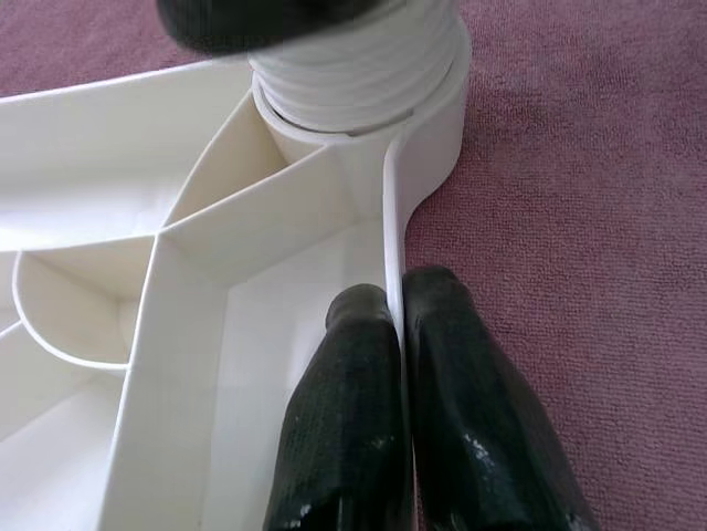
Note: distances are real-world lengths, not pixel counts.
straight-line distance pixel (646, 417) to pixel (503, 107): 9.5 cm
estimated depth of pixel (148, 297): 12.0 cm
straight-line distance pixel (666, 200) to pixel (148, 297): 13.8 cm
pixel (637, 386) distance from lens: 9.9 cm
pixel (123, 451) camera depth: 9.8 cm
